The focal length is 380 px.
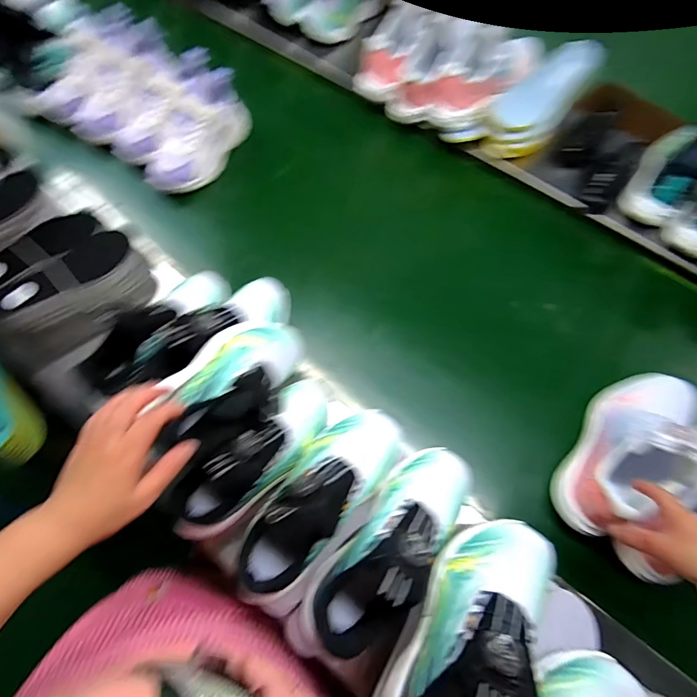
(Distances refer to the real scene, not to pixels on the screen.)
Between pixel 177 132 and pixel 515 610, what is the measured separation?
829mm

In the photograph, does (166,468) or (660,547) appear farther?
(660,547)

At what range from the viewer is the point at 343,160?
0.966 meters

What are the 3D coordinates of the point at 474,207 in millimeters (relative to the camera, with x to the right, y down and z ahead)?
(295, -330, 880)

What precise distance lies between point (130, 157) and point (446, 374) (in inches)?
33.96

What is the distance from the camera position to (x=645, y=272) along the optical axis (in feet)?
2.399

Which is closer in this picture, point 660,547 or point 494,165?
point 660,547

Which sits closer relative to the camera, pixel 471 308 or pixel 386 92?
pixel 386 92

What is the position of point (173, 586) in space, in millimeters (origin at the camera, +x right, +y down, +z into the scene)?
(-260, 355, 560)

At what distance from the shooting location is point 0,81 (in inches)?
29.34

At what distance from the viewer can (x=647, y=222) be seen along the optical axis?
0.676 meters

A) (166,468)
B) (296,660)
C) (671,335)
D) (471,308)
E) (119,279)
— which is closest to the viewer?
(166,468)

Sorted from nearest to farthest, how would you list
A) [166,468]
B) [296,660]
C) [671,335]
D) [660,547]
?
[166,468] → [660,547] → [296,660] → [671,335]

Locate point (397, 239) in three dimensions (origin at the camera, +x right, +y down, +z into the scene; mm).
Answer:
(135, -299, 1031)

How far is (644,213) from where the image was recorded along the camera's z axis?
0.676 meters

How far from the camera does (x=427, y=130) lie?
2.567ft

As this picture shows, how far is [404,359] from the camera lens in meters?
1.117

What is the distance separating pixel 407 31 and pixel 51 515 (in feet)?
2.922

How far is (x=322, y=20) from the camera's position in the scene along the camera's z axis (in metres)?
0.811

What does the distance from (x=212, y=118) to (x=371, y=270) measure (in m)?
0.554

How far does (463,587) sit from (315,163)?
959mm

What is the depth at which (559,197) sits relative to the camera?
27.54 inches

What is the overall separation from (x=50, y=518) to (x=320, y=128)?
3.082ft
